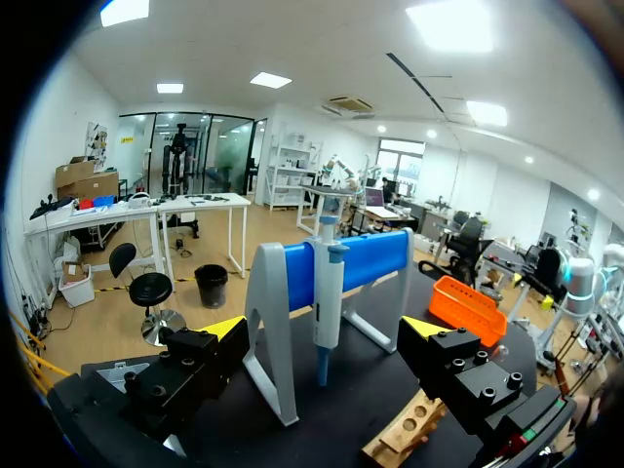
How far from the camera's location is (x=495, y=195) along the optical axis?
3.52 meters

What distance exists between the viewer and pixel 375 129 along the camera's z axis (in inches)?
194.18

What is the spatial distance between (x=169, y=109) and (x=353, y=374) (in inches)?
232.05

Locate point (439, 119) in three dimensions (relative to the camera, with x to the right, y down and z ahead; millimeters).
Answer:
(2232, -2399, 2973)

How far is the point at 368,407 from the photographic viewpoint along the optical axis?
0.28 meters

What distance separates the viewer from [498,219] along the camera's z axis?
139.31 inches

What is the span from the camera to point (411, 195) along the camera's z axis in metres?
5.30

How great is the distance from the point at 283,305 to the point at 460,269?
1.55m

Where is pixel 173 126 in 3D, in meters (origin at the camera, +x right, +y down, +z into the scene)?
(-3.705, -2.932, 3.489)

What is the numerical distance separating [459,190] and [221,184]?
6.28 m

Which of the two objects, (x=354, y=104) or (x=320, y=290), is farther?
(x=354, y=104)

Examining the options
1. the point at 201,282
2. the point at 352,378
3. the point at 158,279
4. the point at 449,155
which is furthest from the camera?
the point at 449,155

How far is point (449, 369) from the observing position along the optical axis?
5.5 centimetres

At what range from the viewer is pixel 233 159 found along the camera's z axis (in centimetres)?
498.0

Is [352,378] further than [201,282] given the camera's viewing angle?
No

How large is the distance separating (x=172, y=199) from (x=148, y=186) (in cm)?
395.1

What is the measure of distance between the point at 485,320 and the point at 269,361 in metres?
0.57

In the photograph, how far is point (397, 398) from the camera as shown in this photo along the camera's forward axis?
0.30 m

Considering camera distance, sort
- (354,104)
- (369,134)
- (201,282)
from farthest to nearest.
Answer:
(369,134), (354,104), (201,282)

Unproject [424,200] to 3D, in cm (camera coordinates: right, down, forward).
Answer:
(274.6, -119.0, 502.8)

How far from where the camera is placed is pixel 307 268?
21.4 cm

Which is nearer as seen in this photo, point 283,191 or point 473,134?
point 473,134

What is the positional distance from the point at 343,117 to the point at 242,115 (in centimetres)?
268.3
